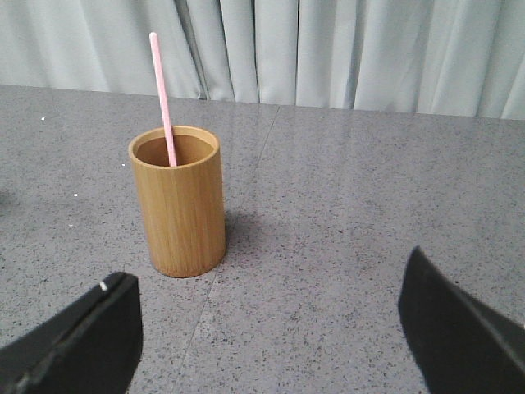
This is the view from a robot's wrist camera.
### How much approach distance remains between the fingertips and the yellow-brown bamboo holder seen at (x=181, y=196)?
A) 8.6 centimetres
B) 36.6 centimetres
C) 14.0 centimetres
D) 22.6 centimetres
D)

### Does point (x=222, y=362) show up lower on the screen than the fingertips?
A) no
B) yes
B)

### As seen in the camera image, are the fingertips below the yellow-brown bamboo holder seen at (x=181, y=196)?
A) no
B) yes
B)

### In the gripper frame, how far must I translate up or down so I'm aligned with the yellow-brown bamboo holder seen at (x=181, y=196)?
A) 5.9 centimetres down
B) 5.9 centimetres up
A)

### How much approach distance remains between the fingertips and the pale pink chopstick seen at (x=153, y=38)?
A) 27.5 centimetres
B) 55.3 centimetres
A)

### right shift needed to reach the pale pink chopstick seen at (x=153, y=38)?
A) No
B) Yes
A)

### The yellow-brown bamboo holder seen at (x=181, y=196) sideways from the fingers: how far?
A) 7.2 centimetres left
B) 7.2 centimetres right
A)

